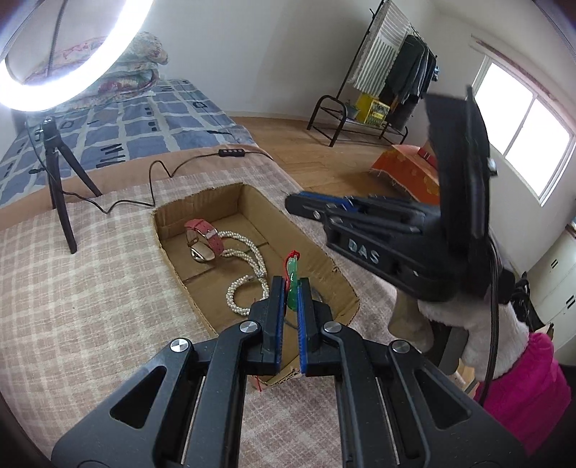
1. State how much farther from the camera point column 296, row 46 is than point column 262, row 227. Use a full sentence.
Depth-wise, point column 296, row 46 exceeds point column 262, row 227 by 100 cm.
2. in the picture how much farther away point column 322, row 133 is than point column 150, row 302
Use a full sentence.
From the camera, point column 322, row 133 is more distant than point column 150, row 302 by 157 cm.
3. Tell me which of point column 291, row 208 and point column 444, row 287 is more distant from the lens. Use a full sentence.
Of point column 291, row 208 and point column 444, row 287, the more remote from the camera is point column 291, row 208.
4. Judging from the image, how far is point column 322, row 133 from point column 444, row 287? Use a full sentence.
The actual distance between point column 322, row 133 and point column 444, row 287 is close to 193 cm.
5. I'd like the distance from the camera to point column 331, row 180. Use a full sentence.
Judging by eye, point column 331, row 180 is 133 cm from the camera.
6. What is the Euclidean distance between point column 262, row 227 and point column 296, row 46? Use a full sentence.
The distance of point column 262, row 227 from point column 296, row 46 is about 178 cm.
